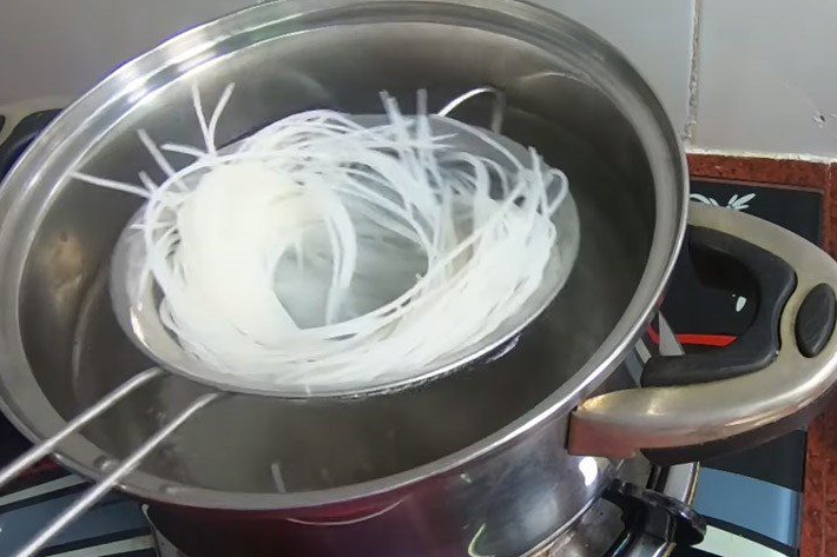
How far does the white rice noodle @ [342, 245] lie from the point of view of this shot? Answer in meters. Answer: 0.480 m
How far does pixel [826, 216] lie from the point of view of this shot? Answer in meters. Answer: 0.530 m
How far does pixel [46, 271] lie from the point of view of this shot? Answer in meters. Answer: 0.474 m
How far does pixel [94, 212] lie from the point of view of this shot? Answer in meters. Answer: 0.492 m
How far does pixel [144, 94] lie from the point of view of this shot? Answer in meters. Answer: 0.485 m
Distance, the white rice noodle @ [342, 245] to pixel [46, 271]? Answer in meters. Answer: 0.089 m
